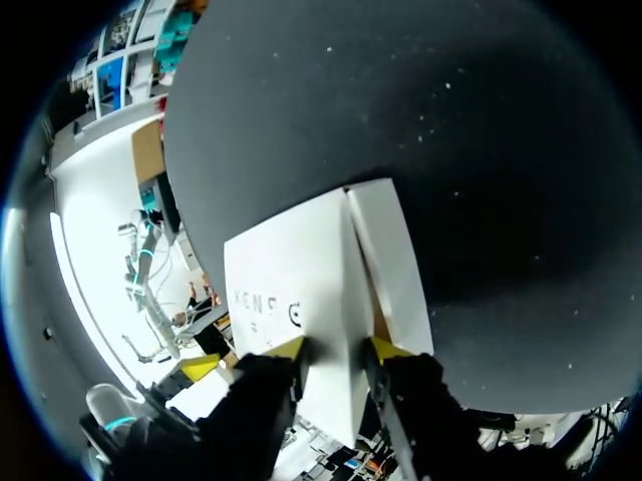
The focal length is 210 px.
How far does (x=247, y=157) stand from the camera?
18.8 centimetres

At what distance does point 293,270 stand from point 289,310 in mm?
25

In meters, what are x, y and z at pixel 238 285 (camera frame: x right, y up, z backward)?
(-0.095, -0.027, -0.188)

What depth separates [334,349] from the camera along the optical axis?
97 millimetres

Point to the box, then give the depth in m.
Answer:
(302, 292), 0.111 m

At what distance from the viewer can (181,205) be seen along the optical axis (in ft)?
1.69

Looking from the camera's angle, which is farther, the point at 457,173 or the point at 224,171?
the point at 224,171

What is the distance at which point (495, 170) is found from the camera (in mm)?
73

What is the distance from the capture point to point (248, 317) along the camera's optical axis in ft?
0.56

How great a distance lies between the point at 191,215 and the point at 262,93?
1.491 ft

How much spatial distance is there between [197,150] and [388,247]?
0.36 meters

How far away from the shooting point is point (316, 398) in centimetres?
10.6

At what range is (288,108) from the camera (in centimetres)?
12.9

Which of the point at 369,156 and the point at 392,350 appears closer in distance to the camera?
the point at 392,350

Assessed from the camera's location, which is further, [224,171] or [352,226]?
[224,171]

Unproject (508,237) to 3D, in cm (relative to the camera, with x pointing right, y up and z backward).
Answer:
(9.0, 1.0, -8.2)

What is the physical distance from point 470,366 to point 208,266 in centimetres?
63.9

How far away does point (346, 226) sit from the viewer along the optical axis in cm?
9.9
